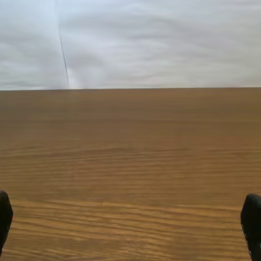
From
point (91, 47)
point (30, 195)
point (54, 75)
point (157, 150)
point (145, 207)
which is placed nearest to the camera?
point (145, 207)

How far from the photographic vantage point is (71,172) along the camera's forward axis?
0.369 meters

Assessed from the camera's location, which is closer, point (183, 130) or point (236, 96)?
point (183, 130)

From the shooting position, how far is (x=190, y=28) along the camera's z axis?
551 mm

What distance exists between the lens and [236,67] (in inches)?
23.22

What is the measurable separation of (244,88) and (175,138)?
0.974 feet

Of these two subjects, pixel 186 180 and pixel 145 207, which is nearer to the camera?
pixel 145 207

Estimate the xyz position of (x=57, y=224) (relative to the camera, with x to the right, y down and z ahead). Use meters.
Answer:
(-0.090, 0.116, 0.287)

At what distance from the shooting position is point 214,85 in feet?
2.039

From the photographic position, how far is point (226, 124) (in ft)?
1.527

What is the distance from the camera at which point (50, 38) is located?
58.7 cm

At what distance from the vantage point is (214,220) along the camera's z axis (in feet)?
0.938

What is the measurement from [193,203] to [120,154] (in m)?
0.148

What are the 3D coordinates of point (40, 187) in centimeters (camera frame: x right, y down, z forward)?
(-13.1, 8.4, 34.3)

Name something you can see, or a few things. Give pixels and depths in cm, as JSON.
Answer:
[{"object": "pale wall", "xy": [184, 44], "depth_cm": 57.2}]

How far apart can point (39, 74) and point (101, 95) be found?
0.617 ft

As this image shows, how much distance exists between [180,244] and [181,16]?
47.8 cm

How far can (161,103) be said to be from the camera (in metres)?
0.559
